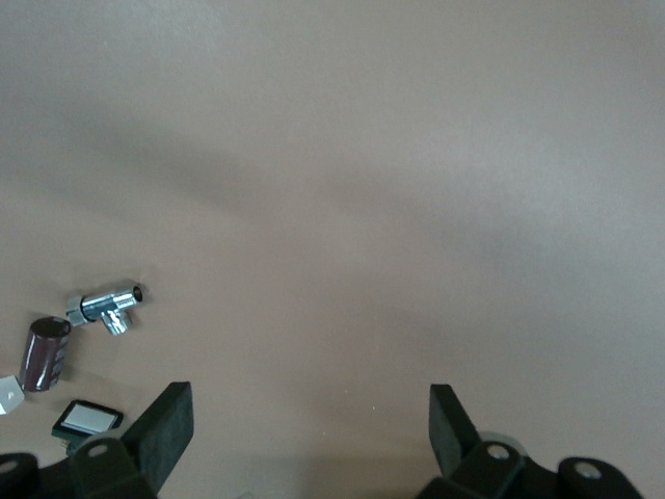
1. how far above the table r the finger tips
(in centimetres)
19.4 centimetres
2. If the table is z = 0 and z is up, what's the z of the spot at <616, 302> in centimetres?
0.0 centimetres
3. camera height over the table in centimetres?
32.7 centimetres
